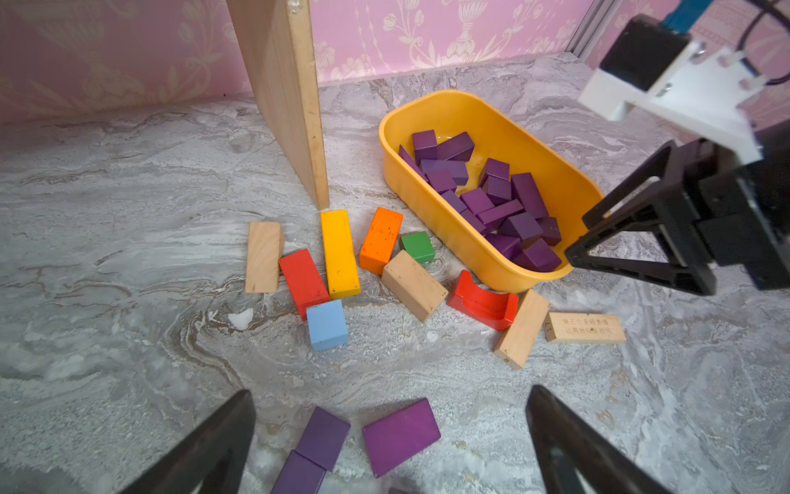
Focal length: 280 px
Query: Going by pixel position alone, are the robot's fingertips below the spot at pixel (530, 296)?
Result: Yes.
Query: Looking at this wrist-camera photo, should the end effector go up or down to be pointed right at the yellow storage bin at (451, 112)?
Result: As shown by the wrist cam, the gripper reaches the yellow storage bin at (451, 112) in aim by moving up.
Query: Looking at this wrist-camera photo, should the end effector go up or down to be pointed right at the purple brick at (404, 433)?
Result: As shown by the wrist cam, the gripper reaches the purple brick at (404, 433) in aim by moving down.
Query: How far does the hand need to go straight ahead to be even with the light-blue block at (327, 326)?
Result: Projected onto the approach axis, the distance from the fingertips to the light-blue block at (327, 326) comes to 11.4cm.
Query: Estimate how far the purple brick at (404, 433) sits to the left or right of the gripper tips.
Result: The side-to-side move that centers the gripper on the purple brick at (404, 433) is 1.0cm to the right.
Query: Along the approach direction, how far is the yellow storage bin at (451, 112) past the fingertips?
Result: The forward offset of the yellow storage bin at (451, 112) from the gripper's fingertips along the gripper's axis is 34.8cm.
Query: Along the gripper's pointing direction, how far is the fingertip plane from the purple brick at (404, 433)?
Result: The gripper's remaining advance to be level with the purple brick at (404, 433) is 6.5cm.
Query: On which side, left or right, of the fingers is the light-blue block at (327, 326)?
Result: Relative to the gripper, the light-blue block at (327, 326) is on the left.
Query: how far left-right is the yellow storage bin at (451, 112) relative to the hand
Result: The TCP must translate sideways to align with the yellow storage bin at (451, 112), by 8.0cm to the right.
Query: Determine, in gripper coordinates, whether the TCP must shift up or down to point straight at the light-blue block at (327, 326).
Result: In the gripper frame, the vertical direction toward the light-blue block at (327, 326) is down.
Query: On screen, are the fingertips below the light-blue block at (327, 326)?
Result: Yes.
